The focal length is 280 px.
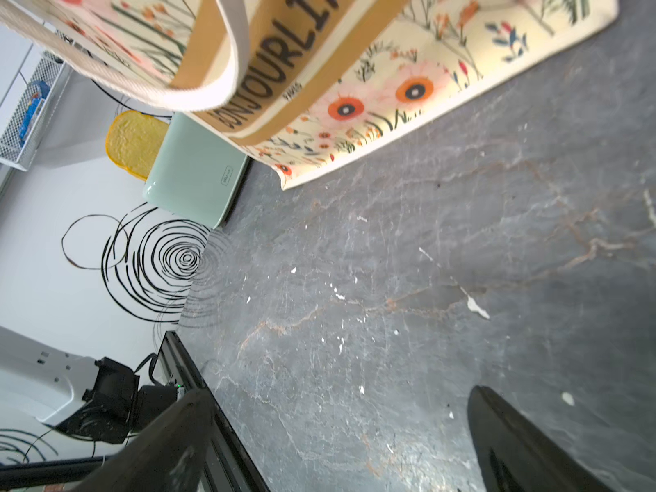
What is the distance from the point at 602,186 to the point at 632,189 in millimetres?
11

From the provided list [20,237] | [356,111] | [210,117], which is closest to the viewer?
[356,111]

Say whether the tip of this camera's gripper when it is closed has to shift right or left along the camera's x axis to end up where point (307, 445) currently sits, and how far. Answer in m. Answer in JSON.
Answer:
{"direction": "left", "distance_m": 0.021}

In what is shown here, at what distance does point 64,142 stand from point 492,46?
0.824m

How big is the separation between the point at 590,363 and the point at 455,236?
0.093m

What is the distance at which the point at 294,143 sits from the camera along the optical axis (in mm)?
314

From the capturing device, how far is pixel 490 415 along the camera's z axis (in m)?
0.081

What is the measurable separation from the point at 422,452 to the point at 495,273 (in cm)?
10.8

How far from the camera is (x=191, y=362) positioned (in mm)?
533

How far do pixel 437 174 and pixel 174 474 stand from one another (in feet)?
0.724

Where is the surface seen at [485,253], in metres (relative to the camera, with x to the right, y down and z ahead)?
(0.099, 0.004, 0.168)

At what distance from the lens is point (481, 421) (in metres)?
0.086

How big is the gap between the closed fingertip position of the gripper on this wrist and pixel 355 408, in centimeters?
13.3

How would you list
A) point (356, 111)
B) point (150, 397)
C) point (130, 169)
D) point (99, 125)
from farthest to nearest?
point (99, 125) > point (130, 169) > point (150, 397) > point (356, 111)

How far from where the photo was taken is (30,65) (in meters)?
0.552

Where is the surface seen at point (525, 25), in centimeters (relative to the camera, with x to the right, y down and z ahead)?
(13.2, -13.7, 17.8)

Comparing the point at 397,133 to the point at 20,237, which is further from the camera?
the point at 20,237

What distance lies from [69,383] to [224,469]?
0.229 meters

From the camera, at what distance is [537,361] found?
132 mm

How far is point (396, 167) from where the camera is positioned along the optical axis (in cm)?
25.6

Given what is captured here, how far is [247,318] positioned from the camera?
1.325 feet

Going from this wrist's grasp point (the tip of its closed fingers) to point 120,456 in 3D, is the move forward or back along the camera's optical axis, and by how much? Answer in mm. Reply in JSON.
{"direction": "back", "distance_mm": 27}

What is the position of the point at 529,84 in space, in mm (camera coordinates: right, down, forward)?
(136, -101, 179)

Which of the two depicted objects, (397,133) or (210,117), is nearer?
(397,133)

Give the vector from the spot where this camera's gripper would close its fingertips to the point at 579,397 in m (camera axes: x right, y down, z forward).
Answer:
(0.107, 0.012, 0.022)

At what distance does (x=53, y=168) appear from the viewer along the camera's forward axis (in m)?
0.619

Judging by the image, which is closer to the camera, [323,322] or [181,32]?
[181,32]
